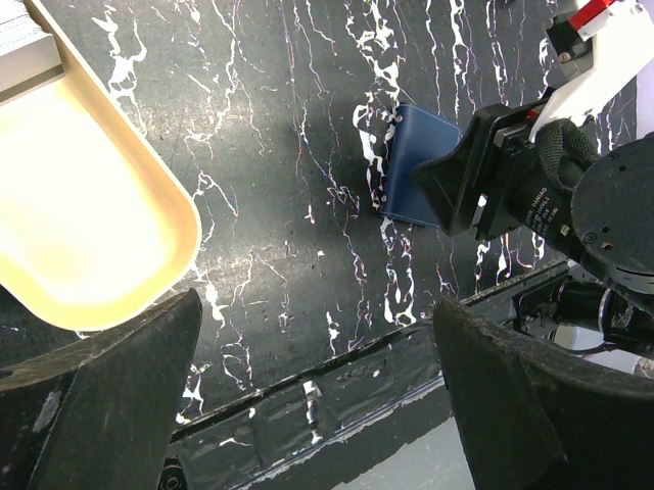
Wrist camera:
Q: Please indicate whether the credit cards near (x=20, y=51) is to the left or right of the robot's gripper in the image.
A: left
Q: Answer up or down. In the frame, which way is the tan oval tray near (x=92, y=225) from the credit cards near (x=20, y=51)?
A: down
Q: What direction should the gripper shift laterally to get farther from the tan oval tray near (x=92, y=225)?
A: right
Q: Would going 40 mm forward take the gripper's fingertips beyond the tan oval tray near (x=92, y=225)? Yes or no?
A: no
